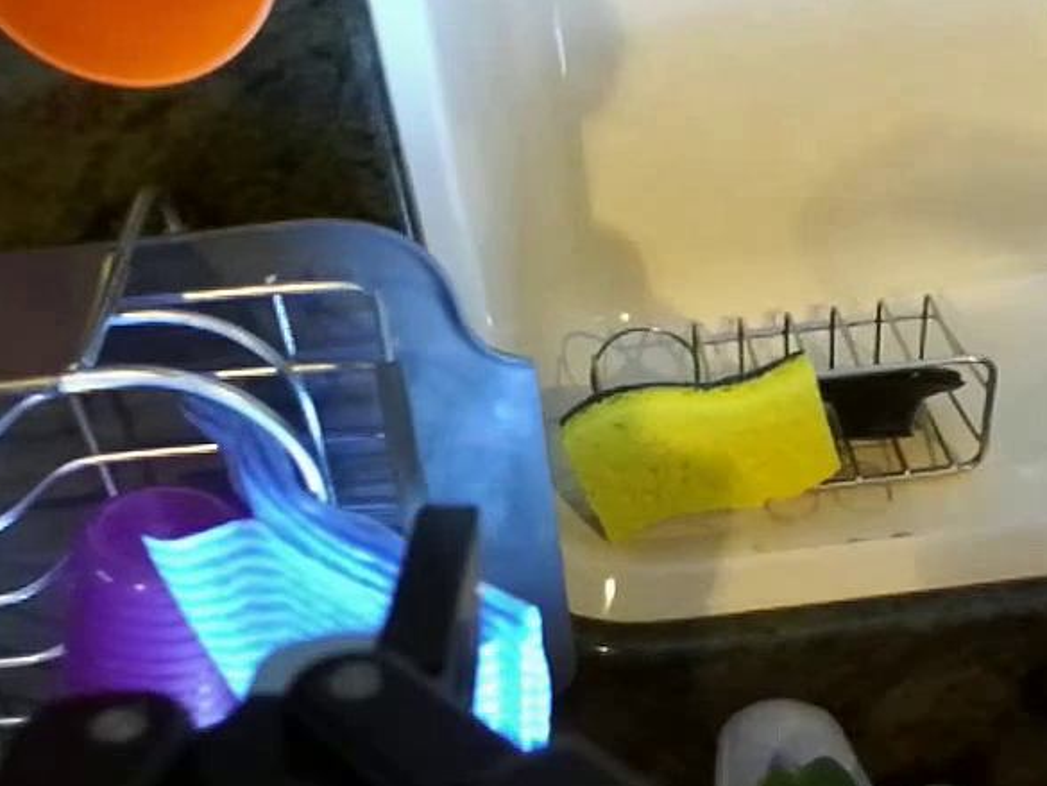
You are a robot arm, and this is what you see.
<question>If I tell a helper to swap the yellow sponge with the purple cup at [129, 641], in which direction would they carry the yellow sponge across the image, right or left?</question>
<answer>left</answer>
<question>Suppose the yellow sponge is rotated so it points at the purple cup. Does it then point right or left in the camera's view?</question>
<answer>left</answer>
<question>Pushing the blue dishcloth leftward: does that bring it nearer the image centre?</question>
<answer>no</answer>
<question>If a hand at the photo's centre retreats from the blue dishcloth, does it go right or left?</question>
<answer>right</answer>
